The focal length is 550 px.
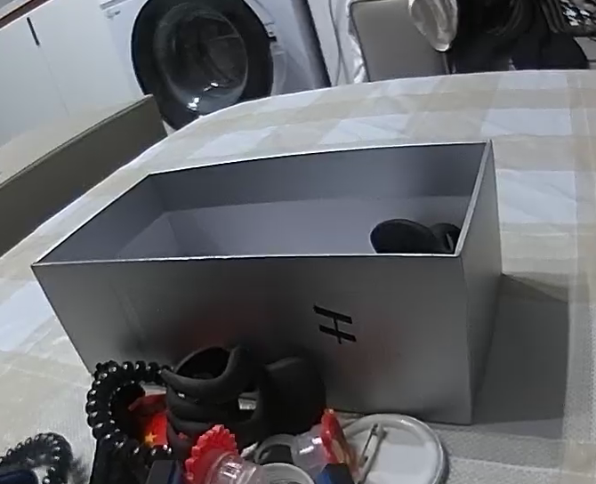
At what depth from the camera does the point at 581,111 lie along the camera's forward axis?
431mm

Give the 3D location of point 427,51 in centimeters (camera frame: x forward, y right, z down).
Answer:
(109.4, 27.4, -40.9)

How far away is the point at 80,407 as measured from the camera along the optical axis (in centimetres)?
23.1

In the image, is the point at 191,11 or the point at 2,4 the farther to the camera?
the point at 2,4

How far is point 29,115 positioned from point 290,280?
2.132 meters

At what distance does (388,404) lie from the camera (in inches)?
7.23

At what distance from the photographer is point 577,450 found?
0.151 meters

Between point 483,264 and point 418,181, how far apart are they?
0.067 metres

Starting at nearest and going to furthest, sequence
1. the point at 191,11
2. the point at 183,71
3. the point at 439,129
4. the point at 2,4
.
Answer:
1. the point at 439,129
2. the point at 191,11
3. the point at 183,71
4. the point at 2,4

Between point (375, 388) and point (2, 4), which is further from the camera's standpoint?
point (2, 4)

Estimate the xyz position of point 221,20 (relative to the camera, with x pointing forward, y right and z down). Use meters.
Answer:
(1.438, -0.200, -0.623)

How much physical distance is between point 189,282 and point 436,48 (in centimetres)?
104.2

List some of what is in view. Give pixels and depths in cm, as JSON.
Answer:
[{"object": "white round lid", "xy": [403, 466], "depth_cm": 16.1}, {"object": "washing machine", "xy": [212, 21], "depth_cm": 145.8}, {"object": "box", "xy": [283, 288], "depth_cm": 17.7}]

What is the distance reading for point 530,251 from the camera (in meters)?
0.258

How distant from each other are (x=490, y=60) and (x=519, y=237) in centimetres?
93.5

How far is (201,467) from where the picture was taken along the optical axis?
0.410ft

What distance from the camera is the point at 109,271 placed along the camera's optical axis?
0.679 feet

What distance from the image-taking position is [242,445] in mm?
158
